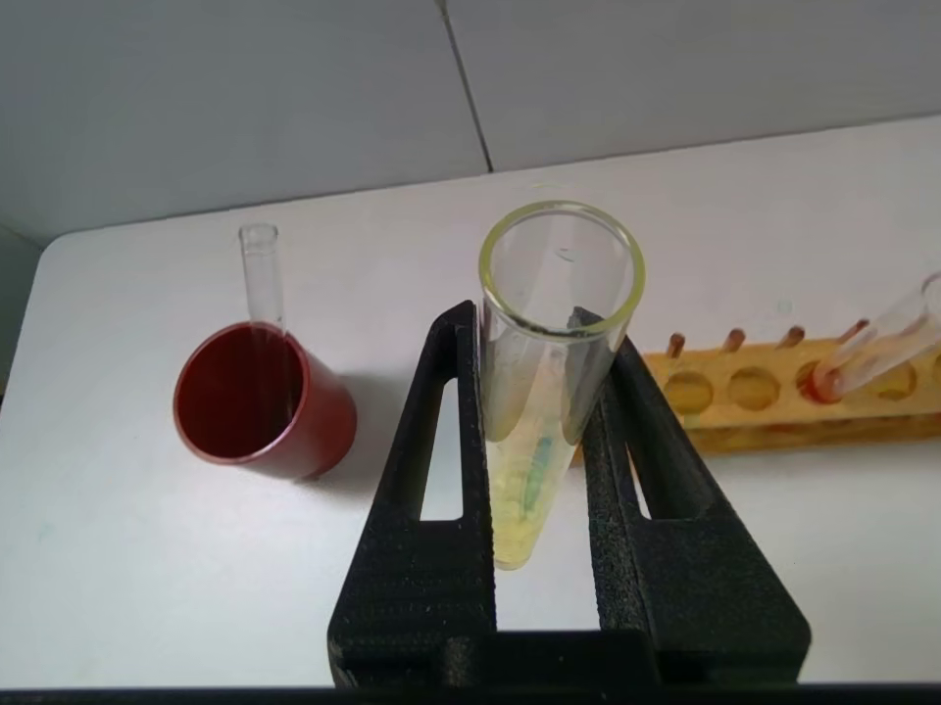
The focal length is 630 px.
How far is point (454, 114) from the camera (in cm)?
41.0
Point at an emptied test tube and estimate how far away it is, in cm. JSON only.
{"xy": [935, 311], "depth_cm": 20.1}
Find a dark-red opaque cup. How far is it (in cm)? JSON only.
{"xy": [225, 427], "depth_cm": 38.6}
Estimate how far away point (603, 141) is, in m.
0.44
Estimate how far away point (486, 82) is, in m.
0.38
